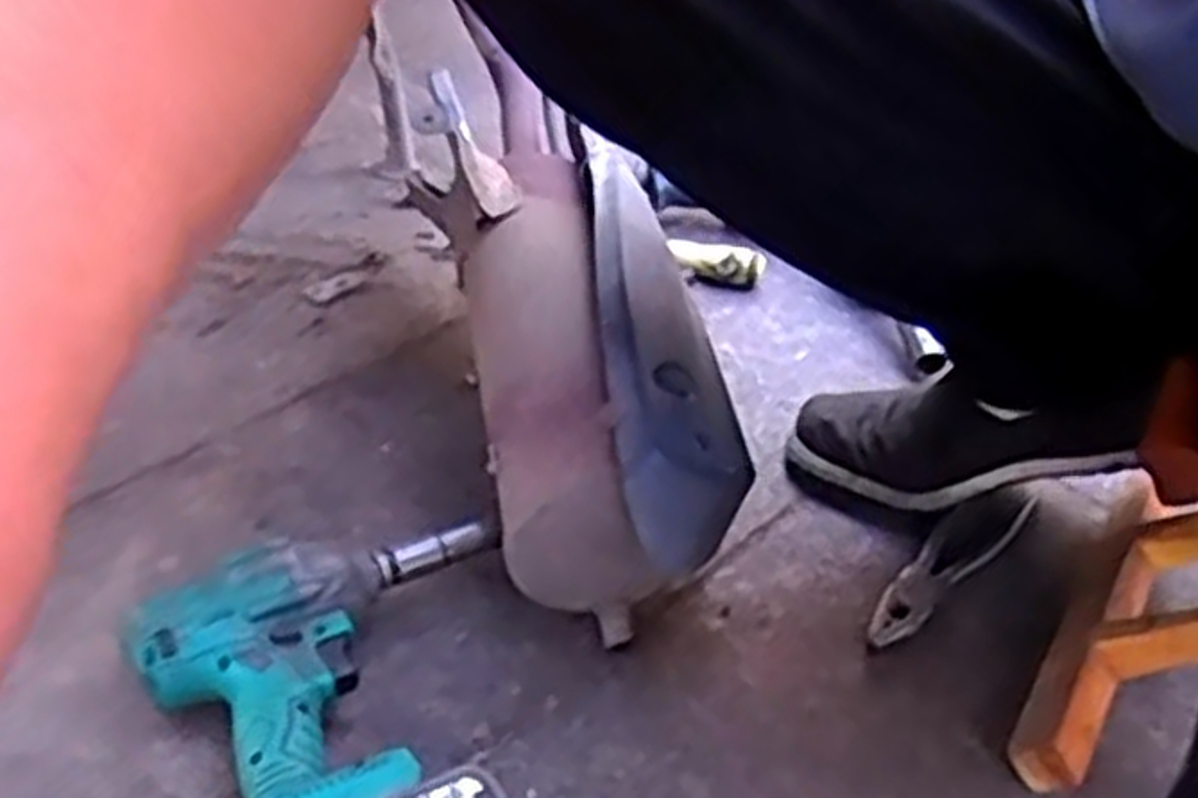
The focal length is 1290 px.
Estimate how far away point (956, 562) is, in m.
0.791
